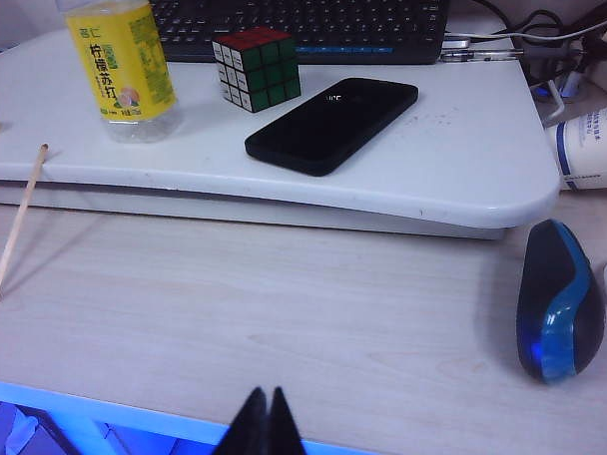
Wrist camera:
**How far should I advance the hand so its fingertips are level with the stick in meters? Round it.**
0.25

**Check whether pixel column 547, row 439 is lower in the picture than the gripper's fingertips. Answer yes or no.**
Yes.

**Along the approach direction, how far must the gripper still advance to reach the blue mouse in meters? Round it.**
0.11

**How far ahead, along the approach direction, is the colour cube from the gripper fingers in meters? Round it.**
0.36

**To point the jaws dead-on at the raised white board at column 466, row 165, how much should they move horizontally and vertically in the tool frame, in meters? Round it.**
right 0.11, then down 0.06

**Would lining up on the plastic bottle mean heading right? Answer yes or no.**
No.

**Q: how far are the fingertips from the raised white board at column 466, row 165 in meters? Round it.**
0.26

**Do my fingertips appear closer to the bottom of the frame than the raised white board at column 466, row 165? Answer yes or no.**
Yes.

